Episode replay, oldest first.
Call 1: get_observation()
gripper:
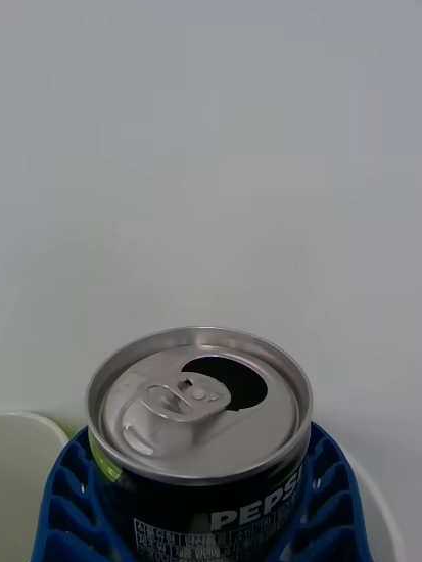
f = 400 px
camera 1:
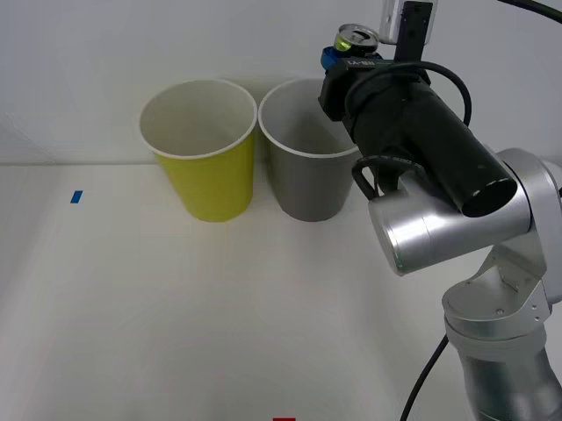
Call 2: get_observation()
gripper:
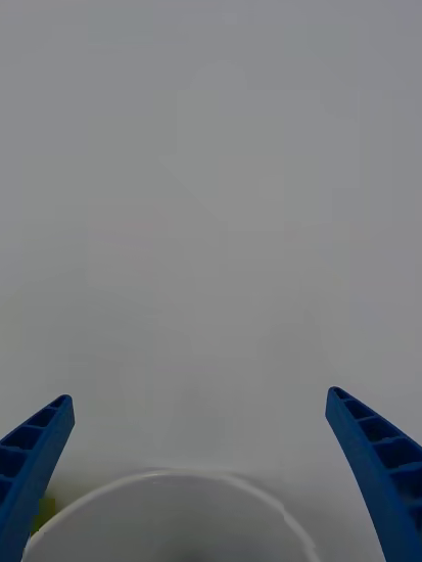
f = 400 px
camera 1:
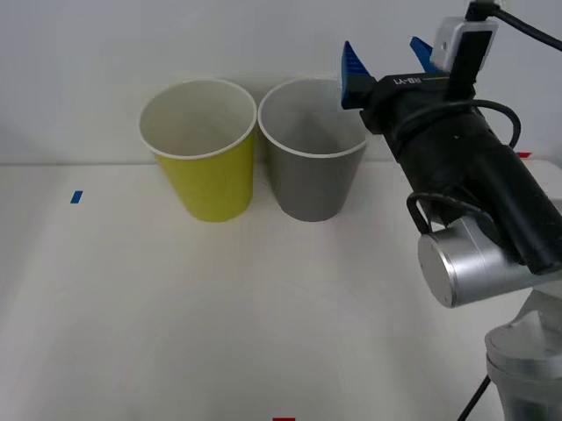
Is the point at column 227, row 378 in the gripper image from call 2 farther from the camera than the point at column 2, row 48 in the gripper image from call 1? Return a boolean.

True

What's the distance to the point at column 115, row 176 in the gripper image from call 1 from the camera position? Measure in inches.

10.3

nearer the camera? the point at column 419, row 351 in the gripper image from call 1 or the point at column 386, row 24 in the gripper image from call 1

point at column 386, row 24 in the gripper image from call 1

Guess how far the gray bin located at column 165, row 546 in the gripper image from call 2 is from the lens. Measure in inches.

12.4

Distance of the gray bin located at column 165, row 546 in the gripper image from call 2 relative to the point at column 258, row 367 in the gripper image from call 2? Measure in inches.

6.5

